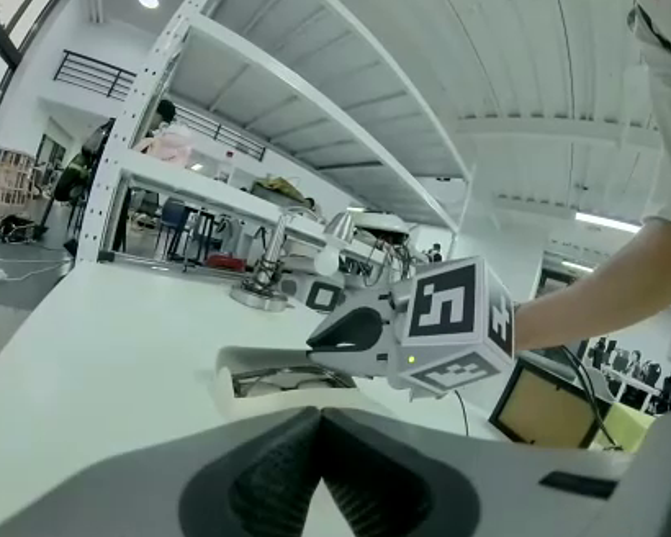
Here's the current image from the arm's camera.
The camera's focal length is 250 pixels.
Query: Calculate the distance from the spot at column 275, row 377 to the point at column 514, row 159. I need it in m. Leave out the unit.
Result: 3.744
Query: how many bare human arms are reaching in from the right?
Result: just one
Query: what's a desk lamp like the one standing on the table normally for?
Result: It's for lighting up a work area.
Query: Distance, the point at column 405, row 189 to the point at column 452, row 424, in m? Leave out the unit.
Result: 1.238
Query: Camera distance of the spot at column 275, row 377, in m? Leave out the unit.
Result: 0.237
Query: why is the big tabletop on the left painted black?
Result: It isn't black, the tabletop is white.
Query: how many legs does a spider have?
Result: A spider has eight legs.
